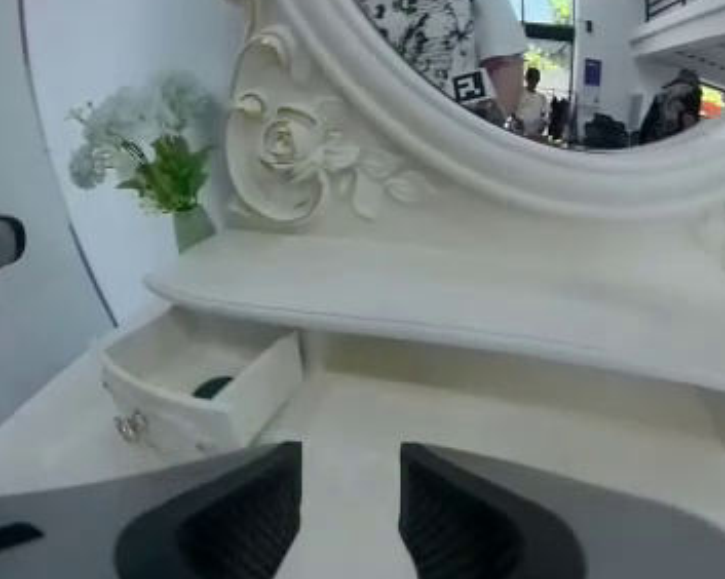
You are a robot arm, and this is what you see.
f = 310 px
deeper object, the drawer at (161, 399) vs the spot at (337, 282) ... The spot at (337, 282).
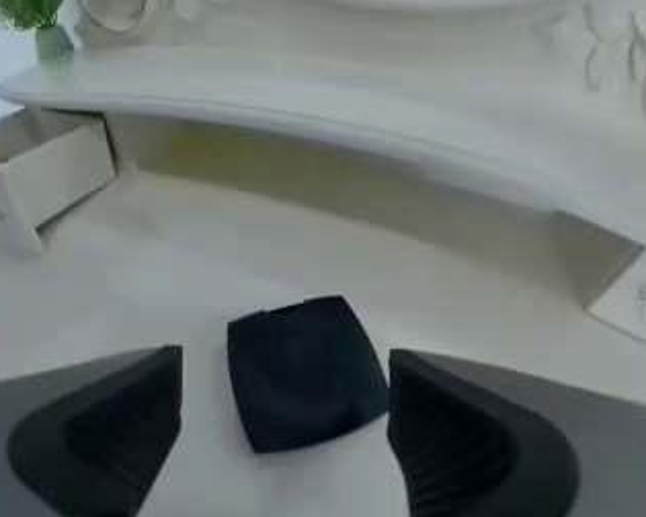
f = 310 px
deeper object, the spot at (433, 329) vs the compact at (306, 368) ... The spot at (433, 329).
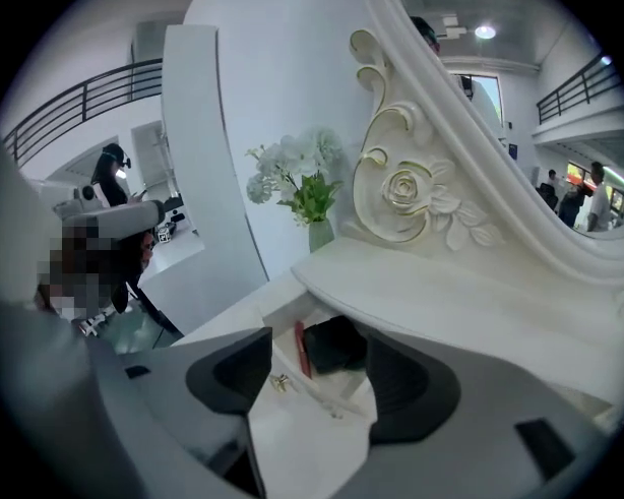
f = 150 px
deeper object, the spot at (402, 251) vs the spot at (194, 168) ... The spot at (194, 168).
